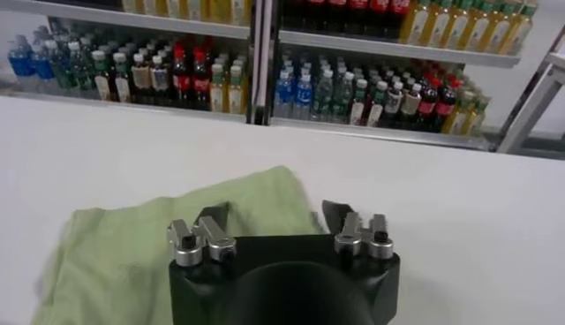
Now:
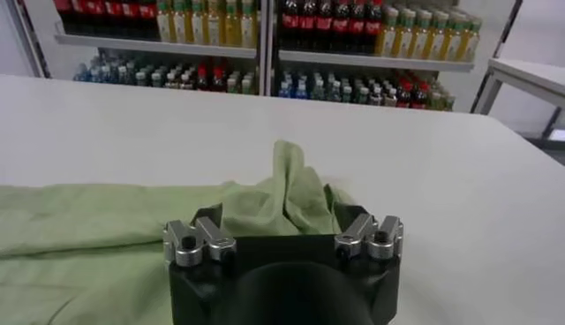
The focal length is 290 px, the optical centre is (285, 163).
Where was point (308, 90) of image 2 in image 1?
[313, 82]
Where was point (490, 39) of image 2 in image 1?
[548, 28]
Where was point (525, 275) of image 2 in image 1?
out of view
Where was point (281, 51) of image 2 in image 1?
[281, 31]
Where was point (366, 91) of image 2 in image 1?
[384, 86]
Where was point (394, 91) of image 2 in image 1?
[418, 87]
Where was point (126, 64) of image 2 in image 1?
[80, 38]
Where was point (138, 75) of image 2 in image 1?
[95, 54]
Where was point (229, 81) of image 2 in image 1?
[215, 68]
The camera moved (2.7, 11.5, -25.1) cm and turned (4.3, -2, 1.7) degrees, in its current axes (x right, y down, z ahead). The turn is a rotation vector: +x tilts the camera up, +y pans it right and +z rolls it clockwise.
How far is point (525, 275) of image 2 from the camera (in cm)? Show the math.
In image 1: out of view, so can't triangulate
Depth ≈ 25.2 cm
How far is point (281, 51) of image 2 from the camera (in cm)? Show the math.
In image 1: (281, 31)
Lens distortion: small
With the camera's turn undone = (281, 31) rotated by (-4.3, 2, -1.7) degrees = (288, 56)
Disparity in x = 288 − 281 = 7 px, too small to triangulate
Depth ≈ 124.2 cm
